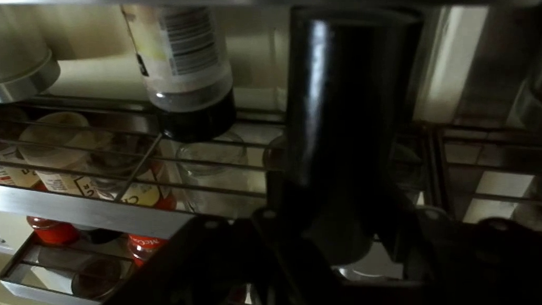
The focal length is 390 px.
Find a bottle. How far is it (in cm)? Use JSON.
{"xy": [176, 35], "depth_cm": 16.2}
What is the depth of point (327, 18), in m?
0.108
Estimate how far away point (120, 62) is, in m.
0.241
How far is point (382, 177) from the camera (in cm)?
14.3
